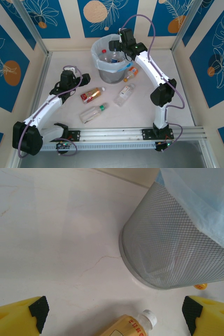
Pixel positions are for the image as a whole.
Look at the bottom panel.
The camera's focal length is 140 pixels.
sideways offset of the white-capped bottle at <134, 325> from fingertips	Right 3.3 centimetres
the white-capped bottle at <134, 325> depth	21.1 centimetres
